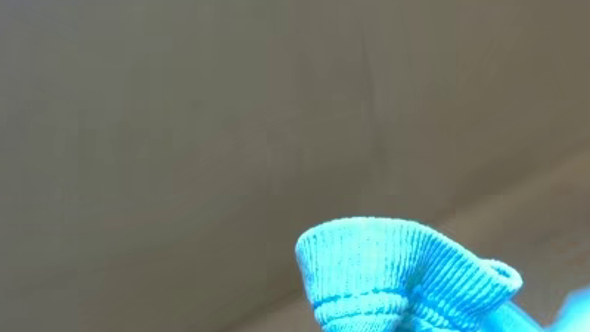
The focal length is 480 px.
<question>What's the camera depth reading for pixel (508,18)? Reply in plain English.</question>
<answer>Pixel (508,18) lies at roughly 545 mm from the camera.</answer>
<question>Report the depth value at pixel (438,34). Reply in plain English.</question>
<answer>The depth of pixel (438,34) is 524 mm.</answer>
<question>How far away does pixel (31,322) sit from the point where this was shot? Reply in plain English.</question>
<answer>Seen from the camera, pixel (31,322) lies at a depth of 555 mm.</answer>
<question>Camera-to-pixel (512,71) range? Reply in plain English.</question>
<answer>The estimated depth of pixel (512,71) from the camera is 602 mm.</answer>
<question>Check whether pixel (96,130) lies at a greater depth than pixel (322,292).</question>
<answer>yes</answer>
<question>camera to pixel (195,180) distance pls
Reply in plain English.</question>
<answer>Relative to the camera, pixel (195,180) sits at a depth of 520 mm.</answer>
<question>How much is the distance from pixel (195,180) to pixel (322,292)? Reply in plain English.</question>
<answer>The estimated distance from pixel (322,292) to pixel (195,180) is 450 mm.</answer>
